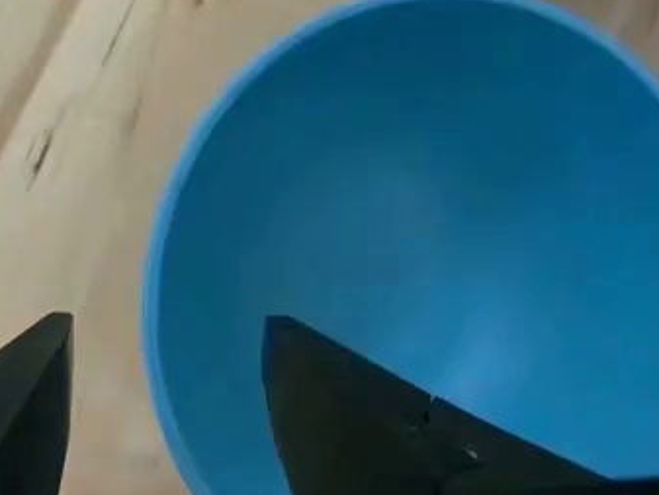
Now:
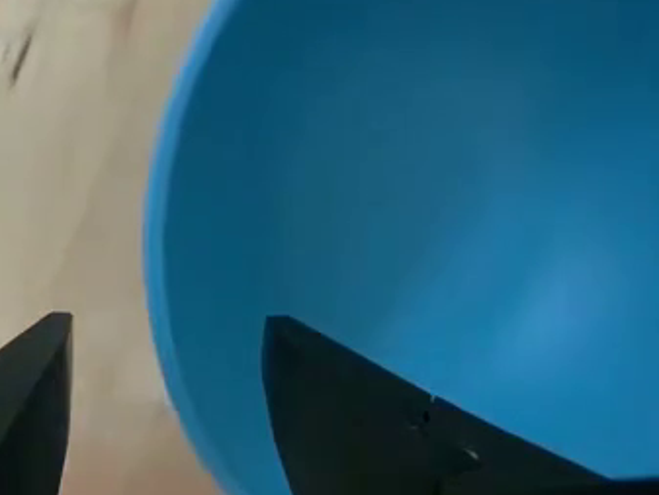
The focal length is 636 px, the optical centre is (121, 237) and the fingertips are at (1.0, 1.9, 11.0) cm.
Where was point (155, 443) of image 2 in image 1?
[151, 489]
